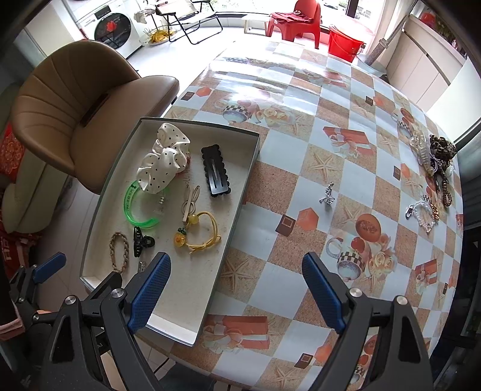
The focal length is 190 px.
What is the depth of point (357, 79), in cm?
29.8
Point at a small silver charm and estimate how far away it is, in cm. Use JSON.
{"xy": [328, 198], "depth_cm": 24.1}
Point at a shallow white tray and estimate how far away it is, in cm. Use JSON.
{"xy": [177, 315], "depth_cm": 21.3}
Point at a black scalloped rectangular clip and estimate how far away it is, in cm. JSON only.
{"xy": [216, 175], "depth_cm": 25.2}
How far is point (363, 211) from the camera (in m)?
0.233
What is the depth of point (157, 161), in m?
0.213
